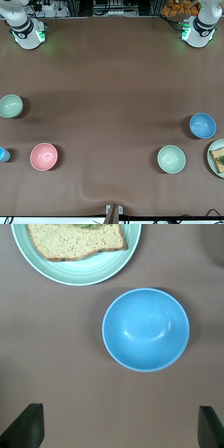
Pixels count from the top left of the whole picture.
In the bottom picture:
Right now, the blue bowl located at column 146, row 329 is 0.295 m from the gripper tips.
